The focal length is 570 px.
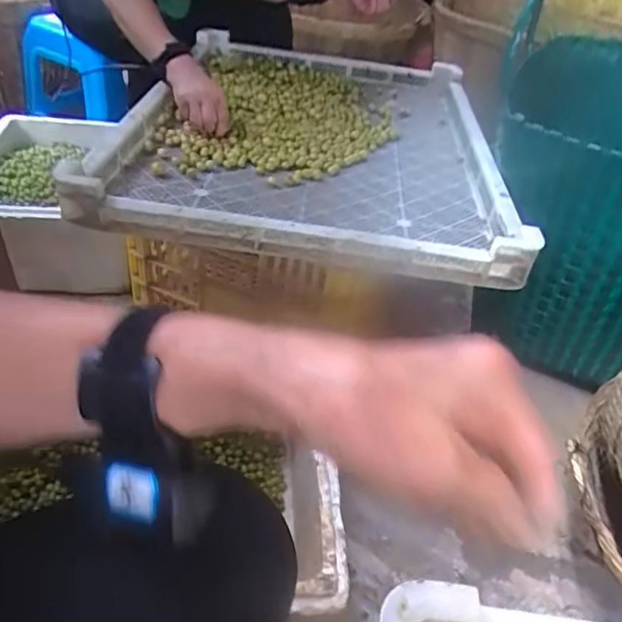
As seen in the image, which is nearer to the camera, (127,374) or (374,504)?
(127,374)

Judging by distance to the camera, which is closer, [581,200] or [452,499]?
[452,499]

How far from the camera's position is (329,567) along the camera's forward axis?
0.536 m

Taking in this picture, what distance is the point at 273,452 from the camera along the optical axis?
0.823m

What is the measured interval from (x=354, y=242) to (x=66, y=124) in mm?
917

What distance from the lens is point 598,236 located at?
82.2 cm

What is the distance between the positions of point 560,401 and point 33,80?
1489 mm

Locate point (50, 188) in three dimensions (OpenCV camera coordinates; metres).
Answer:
(-0.510, -0.240, 1.107)

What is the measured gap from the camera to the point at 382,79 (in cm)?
129.3

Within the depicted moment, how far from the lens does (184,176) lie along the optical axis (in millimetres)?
842

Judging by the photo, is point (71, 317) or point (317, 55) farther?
point (317, 55)

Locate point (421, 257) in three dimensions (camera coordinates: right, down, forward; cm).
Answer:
(13.7, -6.6, 70.0)

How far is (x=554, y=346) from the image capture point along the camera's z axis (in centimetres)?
102.2

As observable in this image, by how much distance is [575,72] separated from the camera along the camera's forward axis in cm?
135.6

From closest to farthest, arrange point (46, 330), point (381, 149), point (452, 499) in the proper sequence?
point (452, 499)
point (46, 330)
point (381, 149)

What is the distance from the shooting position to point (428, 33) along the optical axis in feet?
5.398

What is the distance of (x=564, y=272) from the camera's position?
2.939ft

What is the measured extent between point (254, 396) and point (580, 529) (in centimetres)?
77.2

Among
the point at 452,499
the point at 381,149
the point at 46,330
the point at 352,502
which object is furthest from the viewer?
the point at 381,149

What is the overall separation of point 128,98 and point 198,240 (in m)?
0.638

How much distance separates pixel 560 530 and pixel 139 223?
72.0 cm

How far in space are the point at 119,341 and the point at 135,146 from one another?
0.713 meters

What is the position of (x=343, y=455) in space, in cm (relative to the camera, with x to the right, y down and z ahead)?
(1.3, 5.9, 22.8)
